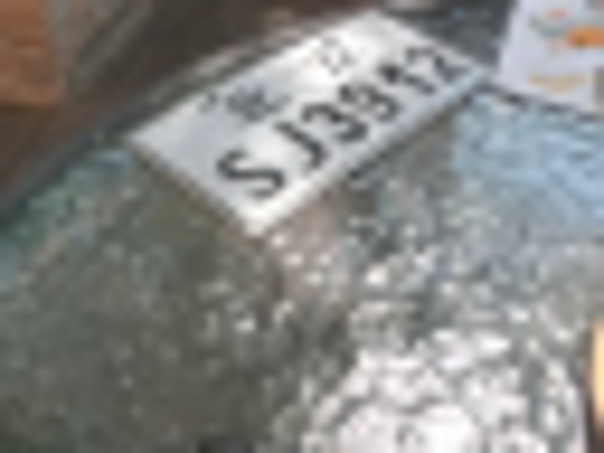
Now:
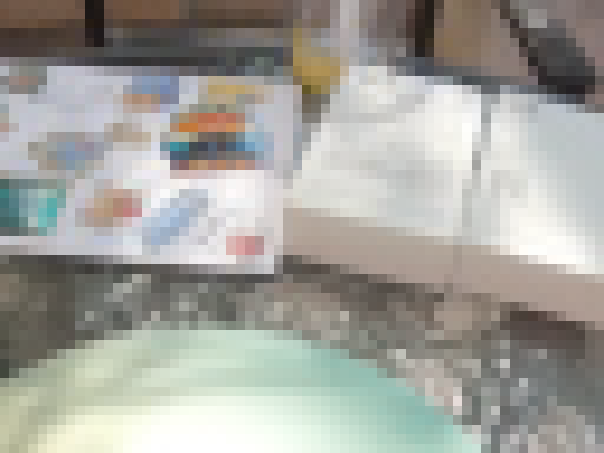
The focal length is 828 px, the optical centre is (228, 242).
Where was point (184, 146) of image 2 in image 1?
out of view
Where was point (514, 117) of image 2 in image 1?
out of view
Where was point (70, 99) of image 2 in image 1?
out of view
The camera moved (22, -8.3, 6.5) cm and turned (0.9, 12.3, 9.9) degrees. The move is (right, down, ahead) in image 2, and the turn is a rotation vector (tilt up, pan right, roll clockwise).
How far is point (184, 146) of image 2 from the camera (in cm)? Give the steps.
In image 1: out of view, so can't triangulate
Estimated depth ≈ 40.6 cm
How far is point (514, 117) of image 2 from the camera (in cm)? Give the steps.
In image 1: out of view, so can't triangulate
Estimated depth ≈ 38.1 cm
